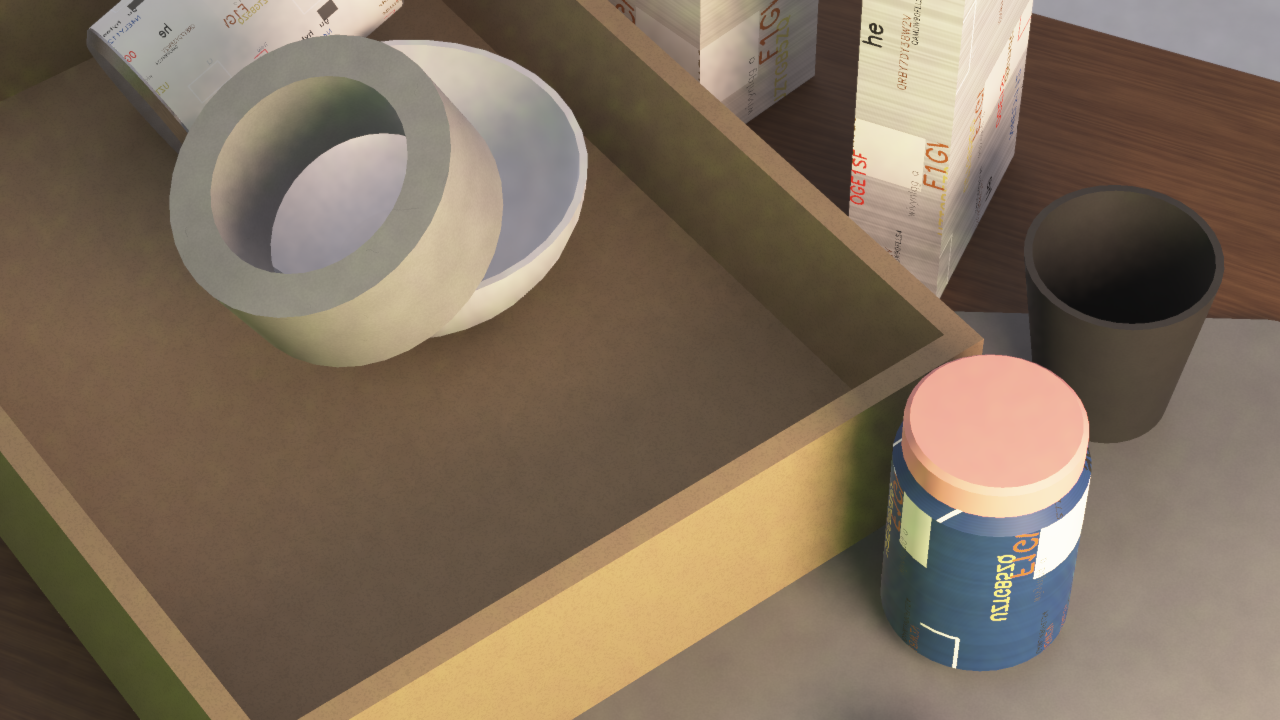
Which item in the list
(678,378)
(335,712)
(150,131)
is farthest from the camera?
(150,131)

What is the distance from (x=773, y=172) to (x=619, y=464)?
0.12m

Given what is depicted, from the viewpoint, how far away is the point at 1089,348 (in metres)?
1.05

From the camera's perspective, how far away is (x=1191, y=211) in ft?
3.51

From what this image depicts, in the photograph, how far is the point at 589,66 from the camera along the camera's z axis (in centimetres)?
116.6

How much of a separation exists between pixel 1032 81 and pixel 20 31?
41.9cm

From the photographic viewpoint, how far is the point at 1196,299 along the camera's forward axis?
107.3cm

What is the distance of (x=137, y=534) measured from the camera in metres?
1.07

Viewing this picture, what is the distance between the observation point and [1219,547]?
3.487ft

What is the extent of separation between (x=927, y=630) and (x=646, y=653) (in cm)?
9.7

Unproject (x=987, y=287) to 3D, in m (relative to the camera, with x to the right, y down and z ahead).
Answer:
(0.136, -0.028, 1.152)

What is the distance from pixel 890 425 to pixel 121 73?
335 millimetres

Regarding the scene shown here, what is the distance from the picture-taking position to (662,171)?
3.794ft

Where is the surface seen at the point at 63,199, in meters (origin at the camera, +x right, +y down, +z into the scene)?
(-0.231, -0.064, 1.180)

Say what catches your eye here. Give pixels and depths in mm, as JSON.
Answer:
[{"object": "jar", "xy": [985, 512], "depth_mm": 959}]

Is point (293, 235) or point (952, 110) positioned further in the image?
point (293, 235)

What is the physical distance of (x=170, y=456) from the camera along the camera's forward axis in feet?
3.58

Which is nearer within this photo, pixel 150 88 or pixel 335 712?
pixel 335 712
